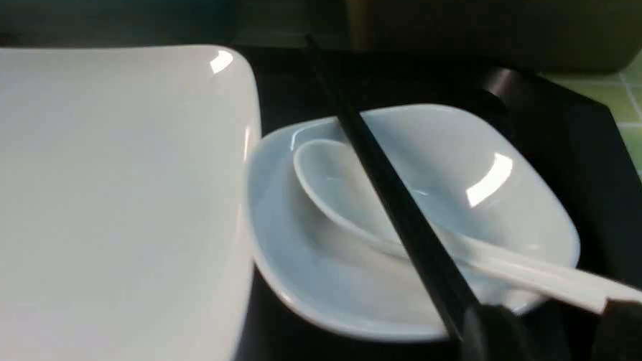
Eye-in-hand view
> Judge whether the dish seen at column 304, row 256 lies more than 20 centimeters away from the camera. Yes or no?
yes
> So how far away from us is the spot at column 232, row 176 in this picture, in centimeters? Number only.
31.4
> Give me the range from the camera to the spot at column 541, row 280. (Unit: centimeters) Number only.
23.2
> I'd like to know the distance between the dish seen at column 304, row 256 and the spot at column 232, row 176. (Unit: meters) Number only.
0.063
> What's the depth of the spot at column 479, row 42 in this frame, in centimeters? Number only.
37.9
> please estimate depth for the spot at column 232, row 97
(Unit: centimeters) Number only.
34.1
